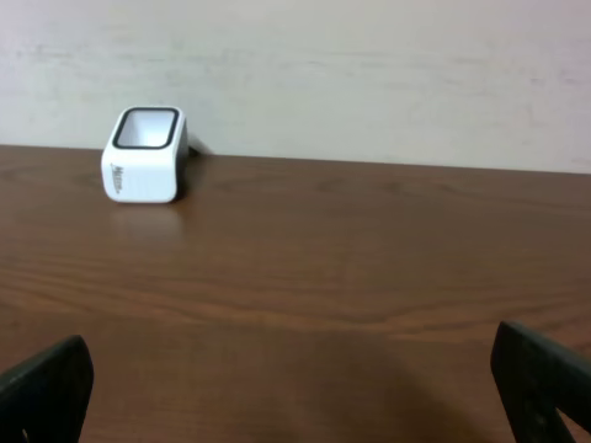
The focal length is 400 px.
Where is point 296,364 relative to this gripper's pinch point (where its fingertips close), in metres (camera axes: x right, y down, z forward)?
(0.004, 0.071, 0.198)

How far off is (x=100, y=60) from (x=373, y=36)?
38.3cm

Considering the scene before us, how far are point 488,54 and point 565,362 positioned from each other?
55.3 cm

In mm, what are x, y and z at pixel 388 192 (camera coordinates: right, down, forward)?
(122, -38, 532)

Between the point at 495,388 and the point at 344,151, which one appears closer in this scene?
the point at 495,388

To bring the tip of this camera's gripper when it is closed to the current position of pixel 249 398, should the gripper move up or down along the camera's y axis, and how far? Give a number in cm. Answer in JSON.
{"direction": "down", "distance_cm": 8.5}

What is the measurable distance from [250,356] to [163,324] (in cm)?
7.9

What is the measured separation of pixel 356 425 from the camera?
0.256 m

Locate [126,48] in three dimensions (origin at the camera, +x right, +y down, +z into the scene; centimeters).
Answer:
(-23.8, -24.3, 54.8)

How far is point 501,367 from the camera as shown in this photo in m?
0.095

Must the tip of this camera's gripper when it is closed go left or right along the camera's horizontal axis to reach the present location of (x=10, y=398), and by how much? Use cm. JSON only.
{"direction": "left", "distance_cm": 4.6}

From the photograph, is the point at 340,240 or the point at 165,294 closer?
the point at 165,294

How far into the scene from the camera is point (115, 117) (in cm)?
60.1

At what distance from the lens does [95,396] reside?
264mm

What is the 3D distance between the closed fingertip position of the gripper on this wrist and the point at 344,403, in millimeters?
198

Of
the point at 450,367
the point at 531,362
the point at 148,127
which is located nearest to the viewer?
the point at 531,362

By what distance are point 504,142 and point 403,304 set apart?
366mm

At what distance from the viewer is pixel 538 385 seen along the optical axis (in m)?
0.081

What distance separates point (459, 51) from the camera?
0.528 meters

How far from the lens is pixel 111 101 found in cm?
58.8

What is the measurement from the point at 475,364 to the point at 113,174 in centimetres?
41.5

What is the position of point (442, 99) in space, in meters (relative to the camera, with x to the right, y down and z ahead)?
(0.204, -0.171, 0.560)

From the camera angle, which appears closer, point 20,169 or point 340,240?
point 340,240

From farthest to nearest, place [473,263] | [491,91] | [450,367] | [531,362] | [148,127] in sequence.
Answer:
[491,91]
[148,127]
[473,263]
[450,367]
[531,362]

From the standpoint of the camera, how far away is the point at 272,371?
0.288 meters

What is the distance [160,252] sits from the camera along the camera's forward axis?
0.401m
